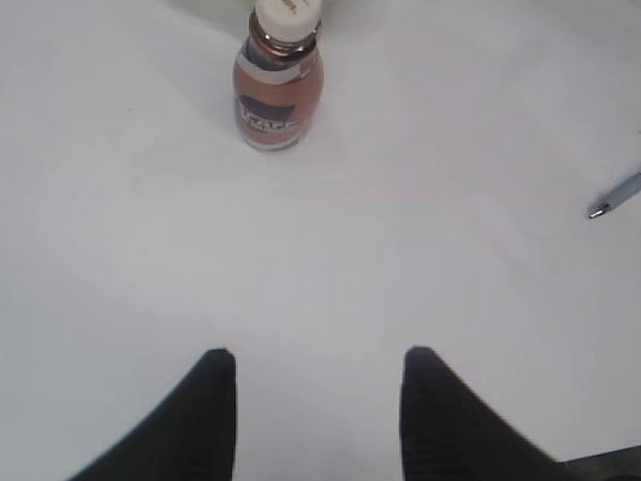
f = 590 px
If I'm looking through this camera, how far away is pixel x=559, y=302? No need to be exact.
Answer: Close to 0.45 metres.
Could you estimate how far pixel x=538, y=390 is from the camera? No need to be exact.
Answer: Maybe 0.44 metres.
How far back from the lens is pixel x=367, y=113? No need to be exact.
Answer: About 0.45 metres from the camera.
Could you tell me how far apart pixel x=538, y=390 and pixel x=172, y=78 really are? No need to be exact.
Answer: Straight line: 0.35 metres.
